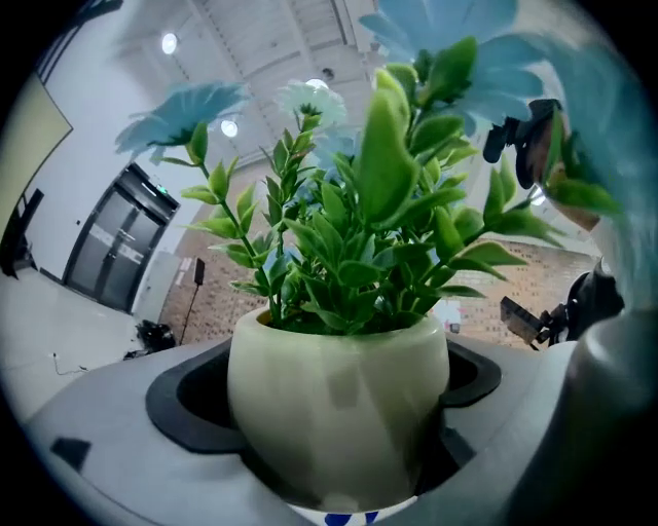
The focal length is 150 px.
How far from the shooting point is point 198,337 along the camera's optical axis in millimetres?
1804

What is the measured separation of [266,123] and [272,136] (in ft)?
1.430

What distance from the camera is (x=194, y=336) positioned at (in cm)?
182.9

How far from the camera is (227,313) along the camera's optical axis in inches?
73.56

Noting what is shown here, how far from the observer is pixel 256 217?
2.653 meters

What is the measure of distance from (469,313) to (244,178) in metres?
5.422

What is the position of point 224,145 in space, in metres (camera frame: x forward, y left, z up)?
(3.976, 3.743, 4.011)

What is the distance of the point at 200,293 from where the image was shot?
2.187m

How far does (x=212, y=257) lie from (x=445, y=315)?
3644 mm

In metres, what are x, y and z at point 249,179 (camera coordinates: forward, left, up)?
(3.596, 2.246, 2.204)

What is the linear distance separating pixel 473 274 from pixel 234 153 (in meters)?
7.240

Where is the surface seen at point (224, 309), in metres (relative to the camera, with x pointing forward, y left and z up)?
(1.912, 1.551, -0.694)

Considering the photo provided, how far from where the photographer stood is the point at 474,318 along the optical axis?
1.158m

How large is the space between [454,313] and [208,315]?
3.185 m

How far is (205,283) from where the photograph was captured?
7.439ft

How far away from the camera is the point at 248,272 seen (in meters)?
2.100

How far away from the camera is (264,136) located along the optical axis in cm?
392.0
